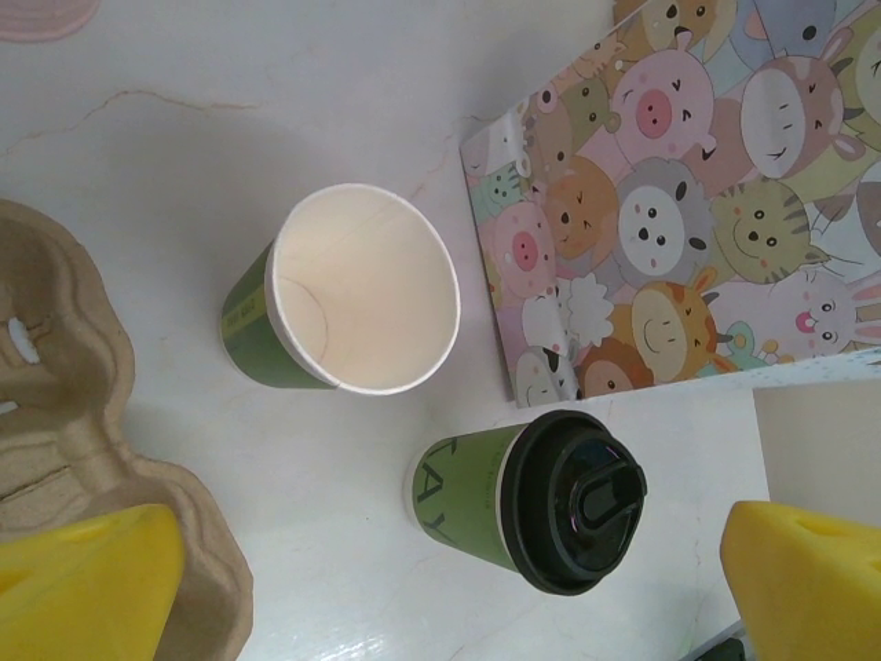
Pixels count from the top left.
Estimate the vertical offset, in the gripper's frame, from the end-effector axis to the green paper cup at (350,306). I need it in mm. 47 down
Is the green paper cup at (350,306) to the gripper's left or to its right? left
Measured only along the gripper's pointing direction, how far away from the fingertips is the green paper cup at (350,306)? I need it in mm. 208
